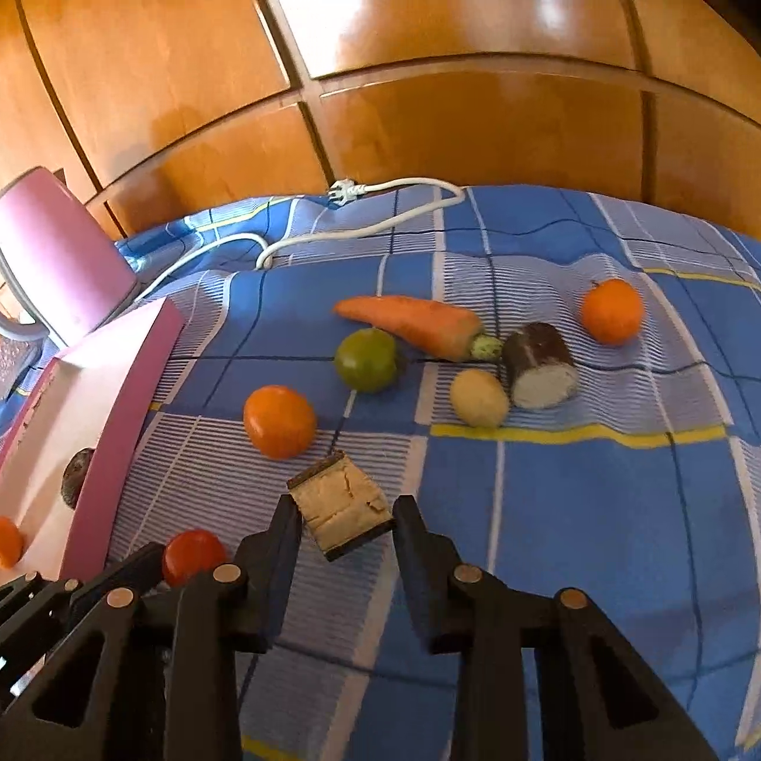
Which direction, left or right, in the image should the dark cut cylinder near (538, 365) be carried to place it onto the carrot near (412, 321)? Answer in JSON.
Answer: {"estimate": "left"}
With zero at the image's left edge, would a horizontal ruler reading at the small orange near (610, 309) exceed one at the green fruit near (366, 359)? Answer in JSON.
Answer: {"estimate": "yes"}
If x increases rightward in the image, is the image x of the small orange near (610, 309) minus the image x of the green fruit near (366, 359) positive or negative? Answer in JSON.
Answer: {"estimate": "positive"}
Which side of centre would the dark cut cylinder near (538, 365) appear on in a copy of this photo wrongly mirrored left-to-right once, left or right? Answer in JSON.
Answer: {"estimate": "left"}
